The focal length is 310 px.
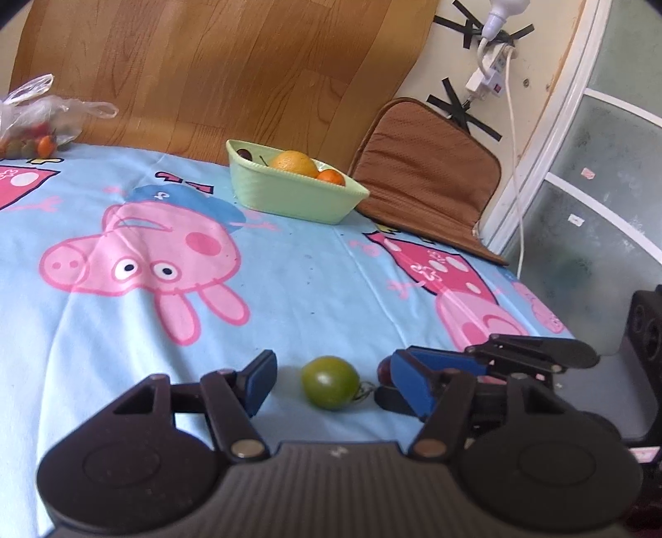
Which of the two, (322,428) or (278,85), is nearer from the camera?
(322,428)

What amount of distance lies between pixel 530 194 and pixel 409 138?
1.196 feet

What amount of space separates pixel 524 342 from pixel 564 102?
2.479 ft

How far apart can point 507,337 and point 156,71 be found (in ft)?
1.94

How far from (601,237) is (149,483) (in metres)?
0.76

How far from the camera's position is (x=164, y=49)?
32.6 cm

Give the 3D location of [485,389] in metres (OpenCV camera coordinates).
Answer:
(0.048, 0.035, 0.090)

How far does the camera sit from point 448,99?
0.53 meters

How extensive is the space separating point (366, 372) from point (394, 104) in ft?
1.68

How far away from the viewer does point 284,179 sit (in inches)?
12.09

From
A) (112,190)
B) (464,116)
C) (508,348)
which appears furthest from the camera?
(464,116)

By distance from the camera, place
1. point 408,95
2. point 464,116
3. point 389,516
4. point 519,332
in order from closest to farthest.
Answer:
point 389,516
point 519,332
point 408,95
point 464,116

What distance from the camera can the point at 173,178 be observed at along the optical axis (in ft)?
1.04

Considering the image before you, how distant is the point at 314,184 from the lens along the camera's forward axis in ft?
1.05

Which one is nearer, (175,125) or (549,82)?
(175,125)

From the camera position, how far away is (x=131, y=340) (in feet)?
0.44

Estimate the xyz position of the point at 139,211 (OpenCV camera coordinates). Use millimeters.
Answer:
(-183, -67, 234)

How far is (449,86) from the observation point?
0.51 metres

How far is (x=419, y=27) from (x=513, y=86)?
1.004 feet

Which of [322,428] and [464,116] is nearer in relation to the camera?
[322,428]

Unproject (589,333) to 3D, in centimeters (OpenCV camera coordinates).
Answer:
(53.6, 10.5, 49.2)

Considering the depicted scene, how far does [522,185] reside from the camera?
0.66m

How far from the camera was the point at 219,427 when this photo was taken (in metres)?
0.07
